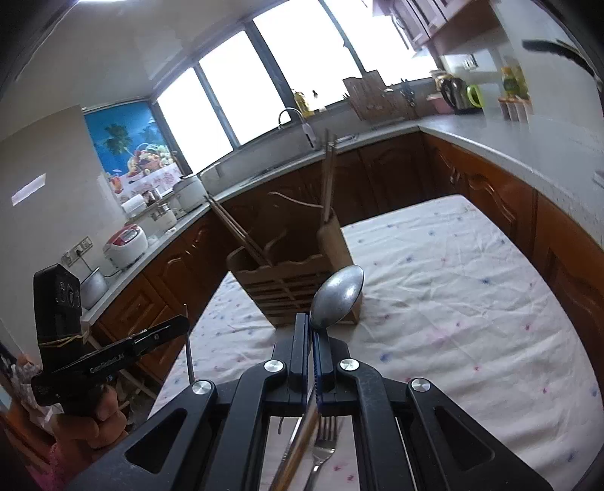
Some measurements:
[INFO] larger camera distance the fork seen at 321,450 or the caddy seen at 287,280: the caddy
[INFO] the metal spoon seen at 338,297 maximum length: 0.03 metres
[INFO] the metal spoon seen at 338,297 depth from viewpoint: 0.10 metres
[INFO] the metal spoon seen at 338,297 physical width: 0.02 metres
